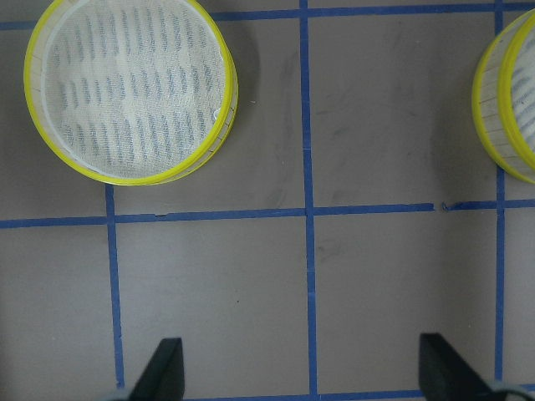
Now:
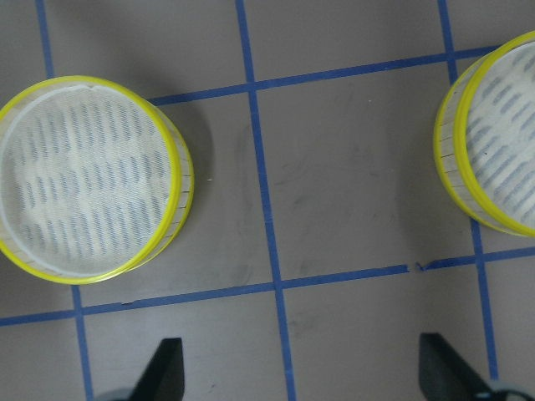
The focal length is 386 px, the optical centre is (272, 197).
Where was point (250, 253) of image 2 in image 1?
[286, 178]
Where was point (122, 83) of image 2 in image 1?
out of view
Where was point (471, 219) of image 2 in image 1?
[497, 166]
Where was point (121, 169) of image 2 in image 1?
[169, 79]
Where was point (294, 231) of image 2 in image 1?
[331, 161]
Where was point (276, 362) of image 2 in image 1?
[299, 283]
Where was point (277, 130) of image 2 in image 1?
[324, 60]
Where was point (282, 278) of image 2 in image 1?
[315, 205]
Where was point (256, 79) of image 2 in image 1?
[309, 6]
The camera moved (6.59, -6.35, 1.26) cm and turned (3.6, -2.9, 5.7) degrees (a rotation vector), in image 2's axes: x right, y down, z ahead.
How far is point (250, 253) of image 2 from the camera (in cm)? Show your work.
In image 1: (286, 178)
Lens distortion: small
Without the rotation = (286, 178) rotated by (-3.6, 2.9, -5.7) degrees = (305, 200)
Parallax in x = 305 - 250 = 55 px
Pixels from centre = 305 - 272 = 33 px
Depth = (focal length * move right - pixels from centre * move ahead) / parallax = (386 * 6.59 - 33 * 1.26) / 55 = (2543.74 - 41.58) / 55 = 2502.16 / 55 = 45.5 cm
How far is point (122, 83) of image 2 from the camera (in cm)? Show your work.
In image 1: out of view, so can't triangulate
Depth by eye ≈ 46.5 cm
